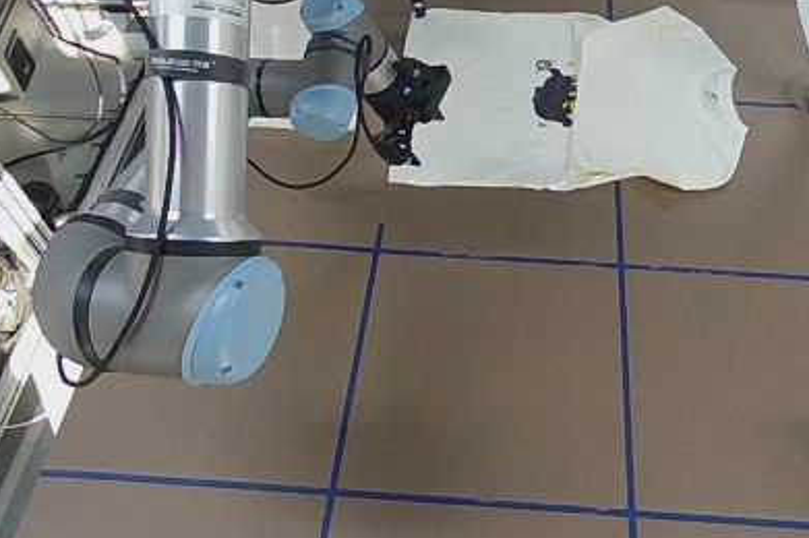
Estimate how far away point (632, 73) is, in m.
1.50
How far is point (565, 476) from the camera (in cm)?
103.5
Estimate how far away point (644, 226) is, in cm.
128.6
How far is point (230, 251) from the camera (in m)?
0.66
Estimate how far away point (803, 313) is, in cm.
118.7
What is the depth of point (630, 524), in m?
1.00
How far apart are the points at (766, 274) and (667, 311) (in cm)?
18.4
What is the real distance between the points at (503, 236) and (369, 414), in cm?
37.5
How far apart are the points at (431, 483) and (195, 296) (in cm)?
50.1
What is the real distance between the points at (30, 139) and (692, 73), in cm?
206.2
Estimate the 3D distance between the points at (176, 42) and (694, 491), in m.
0.82
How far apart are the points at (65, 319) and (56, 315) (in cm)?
1.0
